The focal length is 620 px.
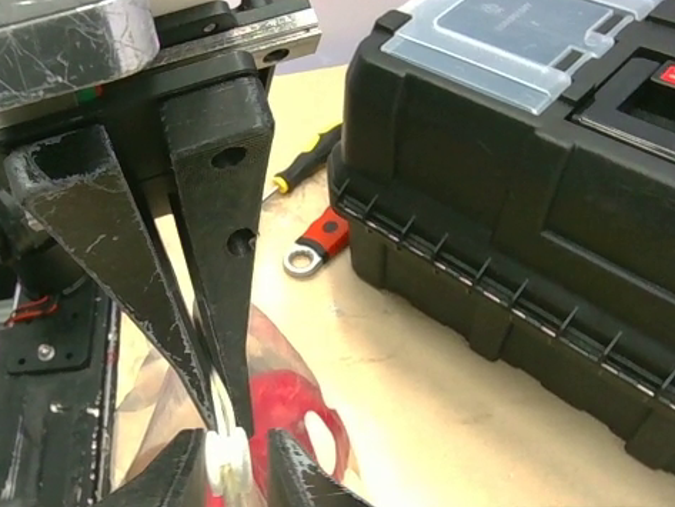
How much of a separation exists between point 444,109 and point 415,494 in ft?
0.81

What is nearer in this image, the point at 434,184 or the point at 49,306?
the point at 434,184

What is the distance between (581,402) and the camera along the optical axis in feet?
1.44

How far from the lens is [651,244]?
32.2 cm

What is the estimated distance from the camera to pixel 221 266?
0.522 ft

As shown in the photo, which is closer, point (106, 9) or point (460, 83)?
point (106, 9)

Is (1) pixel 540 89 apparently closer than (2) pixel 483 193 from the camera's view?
Yes

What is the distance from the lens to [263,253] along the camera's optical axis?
1.813 ft

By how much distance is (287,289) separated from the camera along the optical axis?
0.53 m

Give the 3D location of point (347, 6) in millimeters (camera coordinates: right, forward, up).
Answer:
(8, 705, 271)

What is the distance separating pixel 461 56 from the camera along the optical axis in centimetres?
37.2

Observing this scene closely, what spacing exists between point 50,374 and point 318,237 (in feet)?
0.83

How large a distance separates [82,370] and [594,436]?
378 mm

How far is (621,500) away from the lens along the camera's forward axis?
1.358 feet

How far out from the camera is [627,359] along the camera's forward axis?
0.35 meters

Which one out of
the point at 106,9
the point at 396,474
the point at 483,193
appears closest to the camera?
the point at 106,9

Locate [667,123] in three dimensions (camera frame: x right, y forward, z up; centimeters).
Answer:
(17.0, 35.5, 6.7)

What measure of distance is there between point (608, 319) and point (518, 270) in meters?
0.05

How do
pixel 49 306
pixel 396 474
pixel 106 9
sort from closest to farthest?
pixel 106 9 → pixel 396 474 → pixel 49 306

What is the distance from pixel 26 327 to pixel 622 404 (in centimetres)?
44.8

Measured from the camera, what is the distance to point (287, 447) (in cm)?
11.8

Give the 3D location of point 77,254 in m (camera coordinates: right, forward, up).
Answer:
(-0.062, 0.140, 0.000)

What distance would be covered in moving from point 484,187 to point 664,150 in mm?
88
